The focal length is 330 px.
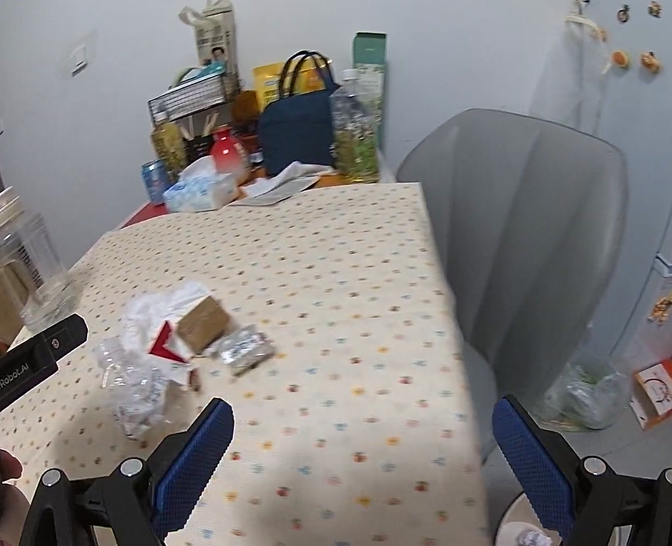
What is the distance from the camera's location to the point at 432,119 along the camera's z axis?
93.5 cm

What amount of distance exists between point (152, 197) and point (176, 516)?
831mm

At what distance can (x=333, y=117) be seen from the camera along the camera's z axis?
58.4 centimetres

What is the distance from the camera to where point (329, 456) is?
0.648 feet

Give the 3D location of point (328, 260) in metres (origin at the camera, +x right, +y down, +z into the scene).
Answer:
(-0.009, -0.015, 0.403)

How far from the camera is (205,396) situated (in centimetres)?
25.1

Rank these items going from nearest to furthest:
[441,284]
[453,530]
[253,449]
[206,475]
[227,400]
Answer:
[206,475]
[453,530]
[253,449]
[227,400]
[441,284]

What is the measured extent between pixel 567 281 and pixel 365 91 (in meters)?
0.473

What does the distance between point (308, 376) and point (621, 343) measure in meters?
1.062

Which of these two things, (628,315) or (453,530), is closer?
(453,530)

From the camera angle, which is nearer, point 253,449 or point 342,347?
point 253,449

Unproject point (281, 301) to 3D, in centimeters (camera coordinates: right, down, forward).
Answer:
(-5.8, 3.0, 34.5)

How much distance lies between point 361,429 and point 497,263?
461 millimetres

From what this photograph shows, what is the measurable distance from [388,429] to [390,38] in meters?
1.017

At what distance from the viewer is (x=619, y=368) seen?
2.167ft

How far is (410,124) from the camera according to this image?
37.36 inches

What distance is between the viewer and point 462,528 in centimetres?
14.1

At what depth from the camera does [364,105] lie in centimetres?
55.4

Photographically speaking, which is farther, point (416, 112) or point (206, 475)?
point (416, 112)

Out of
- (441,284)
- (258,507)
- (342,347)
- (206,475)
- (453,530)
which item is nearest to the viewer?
(206,475)

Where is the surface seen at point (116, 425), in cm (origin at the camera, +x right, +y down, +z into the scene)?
(-20.5, 13.2, 22.6)

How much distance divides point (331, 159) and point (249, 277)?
0.395 metres

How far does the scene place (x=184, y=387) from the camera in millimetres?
259
